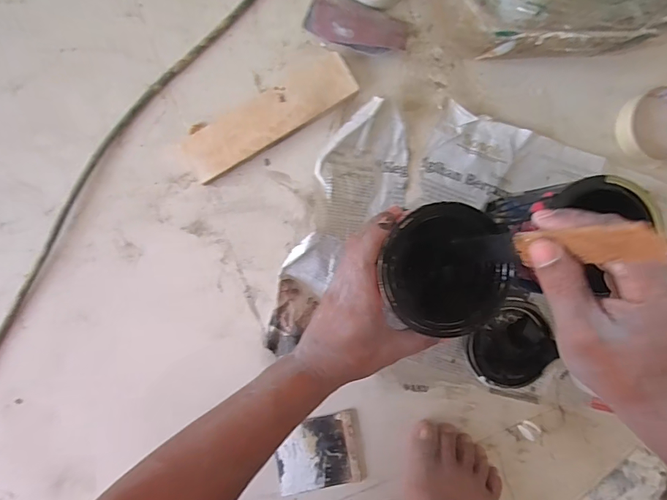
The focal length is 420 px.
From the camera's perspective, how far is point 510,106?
475mm

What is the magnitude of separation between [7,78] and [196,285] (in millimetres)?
275

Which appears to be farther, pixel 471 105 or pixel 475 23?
pixel 471 105

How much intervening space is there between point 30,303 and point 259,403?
27.9 centimetres

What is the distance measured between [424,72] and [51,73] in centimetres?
38.1

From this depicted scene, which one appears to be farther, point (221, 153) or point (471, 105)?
point (471, 105)

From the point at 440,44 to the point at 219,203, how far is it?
0.29 metres

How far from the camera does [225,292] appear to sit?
0.45 meters

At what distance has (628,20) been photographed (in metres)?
0.35

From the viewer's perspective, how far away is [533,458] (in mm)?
478

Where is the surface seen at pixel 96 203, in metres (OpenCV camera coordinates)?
(-0.240, -0.047, 0.426)

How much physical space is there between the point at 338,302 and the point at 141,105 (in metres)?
0.28

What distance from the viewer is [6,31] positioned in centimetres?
41.0

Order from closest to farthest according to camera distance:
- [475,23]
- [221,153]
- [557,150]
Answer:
[475,23]
[221,153]
[557,150]

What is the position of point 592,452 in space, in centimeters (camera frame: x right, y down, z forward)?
(30.1, 23.5, 48.7)

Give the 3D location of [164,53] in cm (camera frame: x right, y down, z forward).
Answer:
(-17.4, -20.3, 43.3)

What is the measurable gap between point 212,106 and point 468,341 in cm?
37.5

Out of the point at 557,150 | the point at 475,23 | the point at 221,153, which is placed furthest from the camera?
the point at 557,150

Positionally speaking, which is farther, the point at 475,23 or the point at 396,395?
the point at 396,395

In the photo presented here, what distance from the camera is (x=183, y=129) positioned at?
435 millimetres

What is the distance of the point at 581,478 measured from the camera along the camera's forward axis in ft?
1.60

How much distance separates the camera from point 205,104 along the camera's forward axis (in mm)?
435

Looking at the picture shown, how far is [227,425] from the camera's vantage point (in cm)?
30.2
